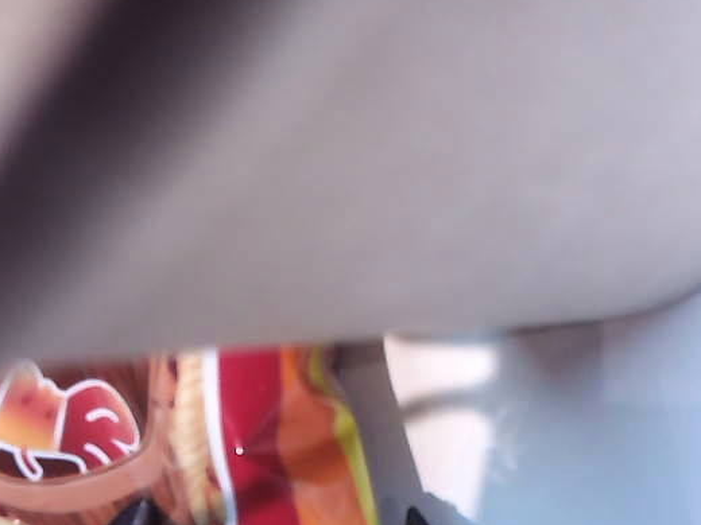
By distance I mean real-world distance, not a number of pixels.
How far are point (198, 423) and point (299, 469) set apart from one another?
1.7 cm

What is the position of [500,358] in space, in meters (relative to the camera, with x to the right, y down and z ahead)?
(0.025, 0.016, 0.103)

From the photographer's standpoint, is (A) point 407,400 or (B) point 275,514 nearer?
(B) point 275,514

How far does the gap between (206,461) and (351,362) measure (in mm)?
39

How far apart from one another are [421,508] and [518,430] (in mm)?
23

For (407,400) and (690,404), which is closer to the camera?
(690,404)

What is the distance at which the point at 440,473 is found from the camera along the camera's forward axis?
0.11 meters

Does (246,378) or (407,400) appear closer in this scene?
(246,378)

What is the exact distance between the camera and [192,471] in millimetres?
91

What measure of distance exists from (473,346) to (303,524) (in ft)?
0.14

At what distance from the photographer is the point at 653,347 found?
0.09 m

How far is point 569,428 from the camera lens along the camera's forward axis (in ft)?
0.31

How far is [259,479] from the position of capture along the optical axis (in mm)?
89

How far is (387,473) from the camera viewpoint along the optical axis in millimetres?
113

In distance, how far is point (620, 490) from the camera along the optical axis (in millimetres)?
90

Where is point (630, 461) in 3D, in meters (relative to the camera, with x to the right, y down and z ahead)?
(0.040, 0.029, 0.089)

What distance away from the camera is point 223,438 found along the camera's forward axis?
90mm

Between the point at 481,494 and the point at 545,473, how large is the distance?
0.01 m

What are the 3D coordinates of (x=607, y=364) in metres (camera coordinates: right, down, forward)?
(0.038, 0.015, 0.093)

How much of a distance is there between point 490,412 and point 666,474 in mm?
27

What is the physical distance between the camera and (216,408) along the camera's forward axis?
0.09m
